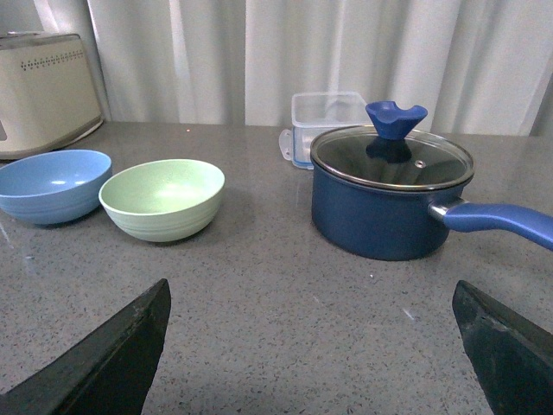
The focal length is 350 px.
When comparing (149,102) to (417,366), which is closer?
(417,366)

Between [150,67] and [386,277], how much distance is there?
68.1 cm

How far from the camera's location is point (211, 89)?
0.739 meters

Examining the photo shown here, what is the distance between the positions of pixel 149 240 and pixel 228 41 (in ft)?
1.668

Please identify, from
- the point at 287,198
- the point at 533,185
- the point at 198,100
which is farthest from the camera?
the point at 198,100

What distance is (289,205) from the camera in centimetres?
46.3

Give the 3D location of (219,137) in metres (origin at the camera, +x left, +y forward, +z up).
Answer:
(0.117, 0.705, 0.153)

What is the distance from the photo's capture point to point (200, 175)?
1.440ft

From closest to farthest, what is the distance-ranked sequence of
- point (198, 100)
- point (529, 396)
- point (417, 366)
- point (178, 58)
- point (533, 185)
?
point (529, 396) < point (417, 366) < point (533, 185) < point (178, 58) < point (198, 100)

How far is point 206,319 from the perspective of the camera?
292mm

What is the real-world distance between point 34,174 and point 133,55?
38.5 cm

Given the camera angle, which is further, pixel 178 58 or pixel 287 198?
pixel 178 58

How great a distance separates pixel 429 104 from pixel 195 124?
0.504 meters

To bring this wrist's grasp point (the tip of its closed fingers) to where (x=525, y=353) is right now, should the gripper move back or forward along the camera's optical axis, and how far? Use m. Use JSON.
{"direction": "back", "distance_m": 0.026}

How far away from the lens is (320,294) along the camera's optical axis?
1.048 feet

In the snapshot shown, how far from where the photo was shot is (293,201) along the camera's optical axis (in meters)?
0.471

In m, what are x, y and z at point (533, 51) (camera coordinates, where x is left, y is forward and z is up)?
(-0.480, 0.638, 0.300)

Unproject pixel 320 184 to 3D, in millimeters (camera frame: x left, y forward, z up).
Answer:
(-47, 369, 29)

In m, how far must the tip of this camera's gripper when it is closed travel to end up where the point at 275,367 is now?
0.179

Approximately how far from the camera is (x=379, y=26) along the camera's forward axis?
0.643m

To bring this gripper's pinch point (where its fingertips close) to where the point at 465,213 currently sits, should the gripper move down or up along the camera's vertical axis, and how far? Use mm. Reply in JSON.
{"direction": "up", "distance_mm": 21}

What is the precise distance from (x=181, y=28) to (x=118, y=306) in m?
0.576

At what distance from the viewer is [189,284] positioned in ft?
1.080

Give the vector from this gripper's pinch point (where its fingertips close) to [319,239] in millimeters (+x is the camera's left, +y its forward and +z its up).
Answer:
(-41, 293, -10)

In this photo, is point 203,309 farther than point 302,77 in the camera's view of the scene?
No

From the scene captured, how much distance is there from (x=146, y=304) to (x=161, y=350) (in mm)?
18

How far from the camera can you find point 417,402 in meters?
0.230
